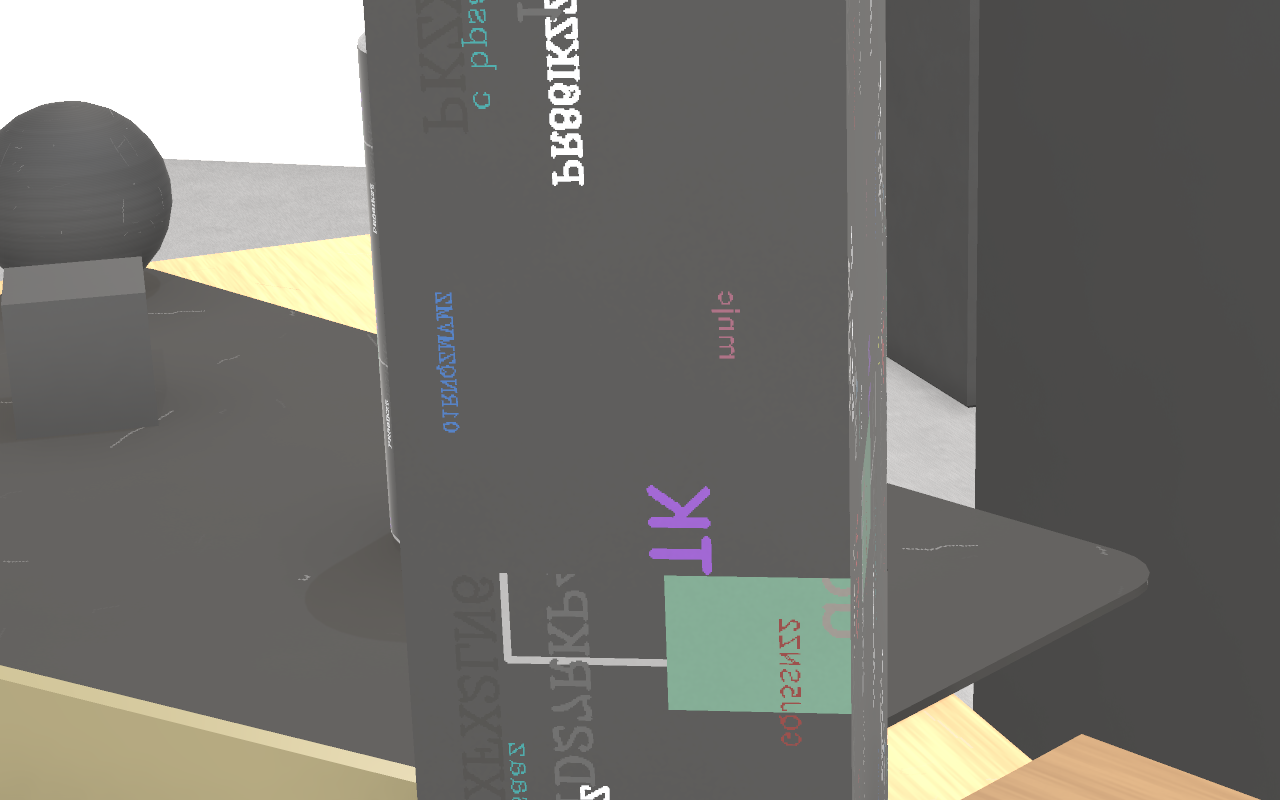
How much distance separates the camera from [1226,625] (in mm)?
931

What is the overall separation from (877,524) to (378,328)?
0.24 metres

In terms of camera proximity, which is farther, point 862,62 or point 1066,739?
point 1066,739

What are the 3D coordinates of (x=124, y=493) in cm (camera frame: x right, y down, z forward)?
(-14.0, 2.5, 70.4)

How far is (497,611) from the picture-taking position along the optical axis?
338 mm

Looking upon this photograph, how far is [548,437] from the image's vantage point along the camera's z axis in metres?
0.33

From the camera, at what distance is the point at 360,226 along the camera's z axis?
3.81m

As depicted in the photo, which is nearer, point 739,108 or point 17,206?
point 739,108

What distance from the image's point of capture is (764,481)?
328 mm

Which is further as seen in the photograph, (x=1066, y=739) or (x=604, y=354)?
(x=1066, y=739)

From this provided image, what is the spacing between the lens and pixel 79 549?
0.67 metres

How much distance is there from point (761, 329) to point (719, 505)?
0.02 metres

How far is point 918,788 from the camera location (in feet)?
1.74

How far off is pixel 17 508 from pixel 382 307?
0.13m

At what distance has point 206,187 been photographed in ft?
13.37

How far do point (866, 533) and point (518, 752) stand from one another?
0.225 ft

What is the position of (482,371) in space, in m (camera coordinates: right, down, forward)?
(-0.020, -0.004, 0.328)
